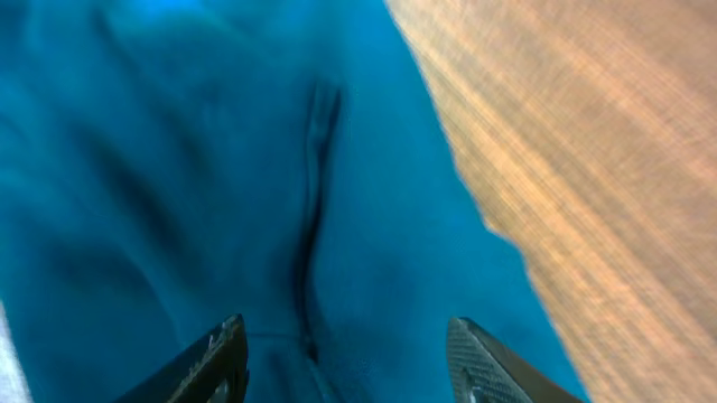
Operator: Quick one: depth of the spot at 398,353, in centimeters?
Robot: Its depth is about 13.9cm.
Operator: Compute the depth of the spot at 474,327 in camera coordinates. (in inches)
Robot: 3.3in or so.
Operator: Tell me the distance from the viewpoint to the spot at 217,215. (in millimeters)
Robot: 159mm, roughly.
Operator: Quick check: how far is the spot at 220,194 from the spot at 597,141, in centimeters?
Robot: roughly 17.9cm
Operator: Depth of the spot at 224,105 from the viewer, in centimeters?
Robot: Its depth is about 17.4cm.
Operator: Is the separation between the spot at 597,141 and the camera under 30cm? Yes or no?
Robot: Yes.
